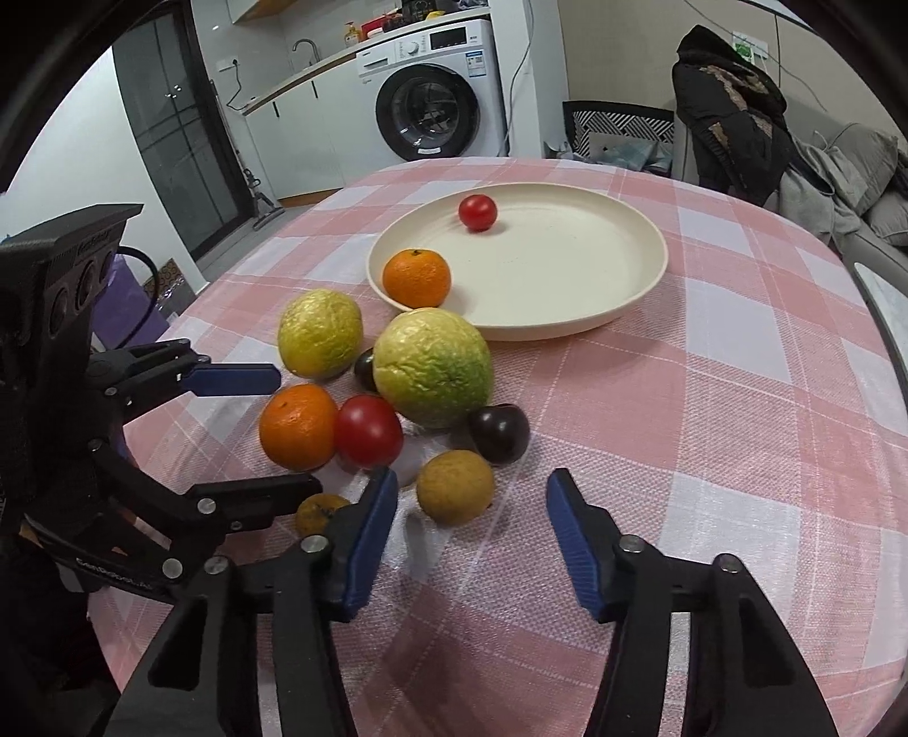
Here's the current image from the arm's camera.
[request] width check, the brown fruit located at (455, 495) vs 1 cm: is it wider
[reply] Yep
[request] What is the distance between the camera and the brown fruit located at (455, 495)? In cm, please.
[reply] Around 11.2 cm
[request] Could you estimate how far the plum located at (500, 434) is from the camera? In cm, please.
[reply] Around 12.7 cm
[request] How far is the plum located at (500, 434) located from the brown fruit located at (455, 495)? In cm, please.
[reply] Around 2.8 cm
